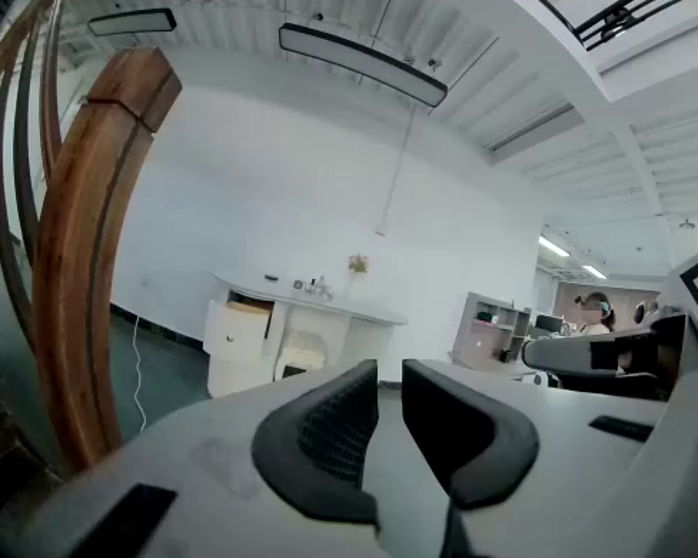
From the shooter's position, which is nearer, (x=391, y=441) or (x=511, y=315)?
(x=391, y=441)

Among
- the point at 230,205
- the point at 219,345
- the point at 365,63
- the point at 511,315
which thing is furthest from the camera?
the point at 511,315

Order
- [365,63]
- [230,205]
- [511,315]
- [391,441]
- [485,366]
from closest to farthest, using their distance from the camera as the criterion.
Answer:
[365,63]
[391,441]
[230,205]
[485,366]
[511,315]

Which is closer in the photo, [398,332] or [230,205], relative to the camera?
[230,205]

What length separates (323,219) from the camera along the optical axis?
160.0cm

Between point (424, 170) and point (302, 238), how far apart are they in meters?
1.189

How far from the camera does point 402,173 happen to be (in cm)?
164.9

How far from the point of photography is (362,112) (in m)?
1.545

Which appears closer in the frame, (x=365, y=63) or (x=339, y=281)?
(x=365, y=63)

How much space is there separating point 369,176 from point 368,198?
18.3 cm

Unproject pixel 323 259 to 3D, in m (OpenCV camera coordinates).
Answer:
(-0.189, -0.143, 1.631)

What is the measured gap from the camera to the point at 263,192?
1.517 metres

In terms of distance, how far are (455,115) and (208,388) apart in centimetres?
286.2

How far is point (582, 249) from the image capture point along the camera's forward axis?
2.877 m

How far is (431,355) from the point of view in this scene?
1.845 metres

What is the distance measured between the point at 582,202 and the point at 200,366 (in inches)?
168.18

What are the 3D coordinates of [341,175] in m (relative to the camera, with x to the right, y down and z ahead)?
(-0.078, -0.807, 1.584)

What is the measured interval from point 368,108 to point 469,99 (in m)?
0.889

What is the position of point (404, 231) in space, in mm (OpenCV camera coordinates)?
(447, -393, 1698)

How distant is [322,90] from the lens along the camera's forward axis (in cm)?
147.6

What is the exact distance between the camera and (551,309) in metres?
4.544

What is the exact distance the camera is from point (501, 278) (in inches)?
74.76

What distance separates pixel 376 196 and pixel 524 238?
1771 mm
